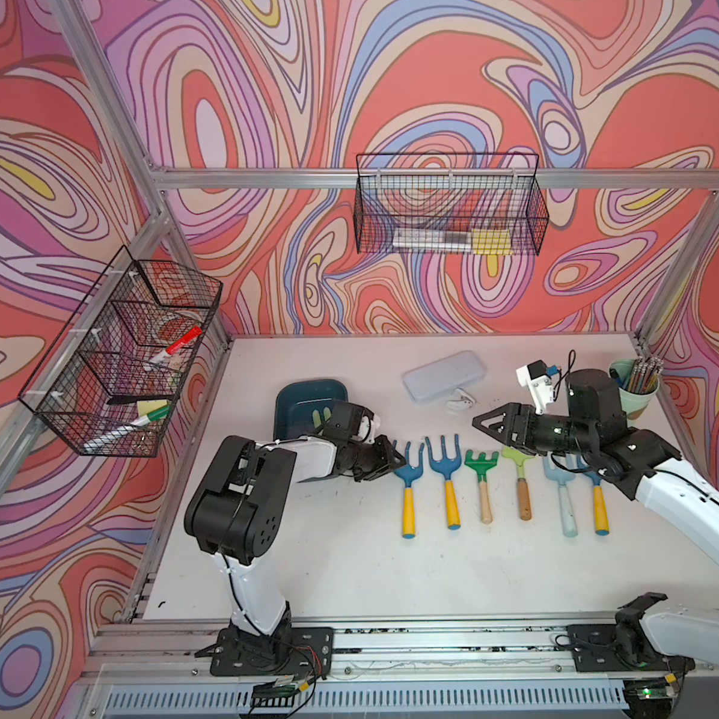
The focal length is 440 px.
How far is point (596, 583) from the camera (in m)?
0.827
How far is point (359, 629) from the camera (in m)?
0.784
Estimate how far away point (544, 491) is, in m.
0.937
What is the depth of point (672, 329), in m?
1.152
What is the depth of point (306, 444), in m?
0.653
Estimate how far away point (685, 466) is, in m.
0.530
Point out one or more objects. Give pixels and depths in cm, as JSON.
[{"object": "green rake wooden handle", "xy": [482, 465], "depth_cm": 97.2}, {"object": "blue rake yellow handle", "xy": [446, 466], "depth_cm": 97.4}, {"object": "white pencil case", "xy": [445, 374], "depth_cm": 112.1}, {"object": "coloured pencils bunch", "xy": [645, 369], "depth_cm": 91.6}, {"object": "green pencil cup", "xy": [622, 365], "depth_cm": 98.7}]
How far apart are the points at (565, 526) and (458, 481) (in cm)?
23.0
